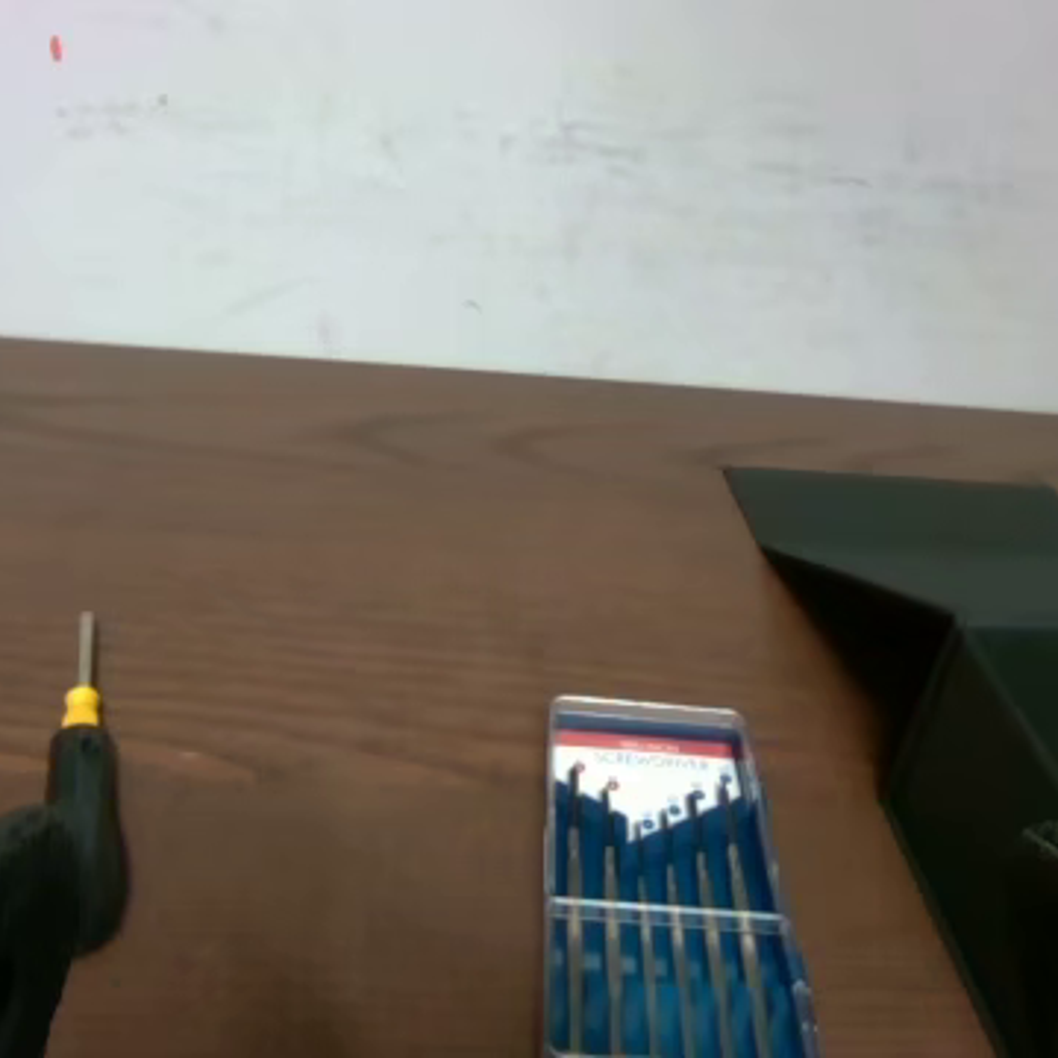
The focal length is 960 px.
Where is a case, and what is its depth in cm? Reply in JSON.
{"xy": [671, 950], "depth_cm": 26.4}
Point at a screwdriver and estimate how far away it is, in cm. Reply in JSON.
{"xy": [83, 753], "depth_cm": 29.1}
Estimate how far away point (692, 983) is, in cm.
25.6
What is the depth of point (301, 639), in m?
0.37
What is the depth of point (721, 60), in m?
0.52
